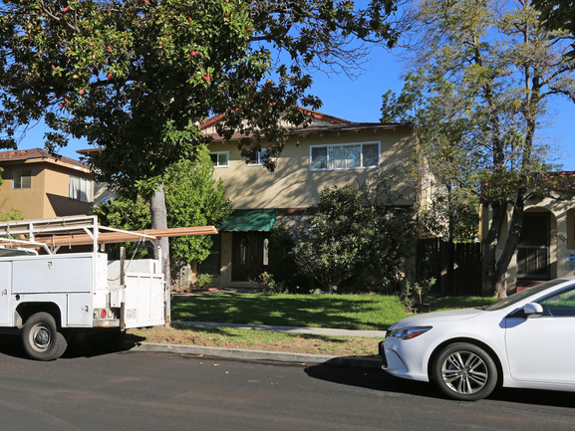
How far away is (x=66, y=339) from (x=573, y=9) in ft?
28.4

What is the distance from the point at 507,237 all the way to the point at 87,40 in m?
13.9

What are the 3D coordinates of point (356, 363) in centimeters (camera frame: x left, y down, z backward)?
(-104, 225, -815)

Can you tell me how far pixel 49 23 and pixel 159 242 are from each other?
4.45 metres

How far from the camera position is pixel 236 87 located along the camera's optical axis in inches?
393

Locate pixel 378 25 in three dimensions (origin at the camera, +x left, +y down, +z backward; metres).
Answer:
(-1.73, -3.64, -10.28)

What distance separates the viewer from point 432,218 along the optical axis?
60.4 ft

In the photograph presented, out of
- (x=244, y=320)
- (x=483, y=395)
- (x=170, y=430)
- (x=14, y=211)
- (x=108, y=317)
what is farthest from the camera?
(x=14, y=211)

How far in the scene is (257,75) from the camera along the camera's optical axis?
9739mm

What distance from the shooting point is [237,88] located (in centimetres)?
1003

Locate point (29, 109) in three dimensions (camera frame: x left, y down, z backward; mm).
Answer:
(5375, -2200, -11024)

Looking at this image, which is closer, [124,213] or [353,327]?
[353,327]

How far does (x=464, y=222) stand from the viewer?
919 inches

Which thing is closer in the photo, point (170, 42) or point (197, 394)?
point (197, 394)

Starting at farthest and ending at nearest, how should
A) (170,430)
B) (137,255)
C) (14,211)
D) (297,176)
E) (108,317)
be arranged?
(14,211) → (297,176) → (137,255) → (108,317) → (170,430)

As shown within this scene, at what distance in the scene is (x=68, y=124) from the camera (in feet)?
30.8

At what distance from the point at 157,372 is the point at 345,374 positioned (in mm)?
2691

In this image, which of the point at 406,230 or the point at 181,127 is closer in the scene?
the point at 181,127

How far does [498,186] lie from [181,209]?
1031cm

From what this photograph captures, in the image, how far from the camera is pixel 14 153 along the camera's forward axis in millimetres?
25551

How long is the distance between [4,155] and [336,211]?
58.2 feet

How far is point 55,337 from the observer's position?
829cm

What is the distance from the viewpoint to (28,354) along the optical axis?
854cm
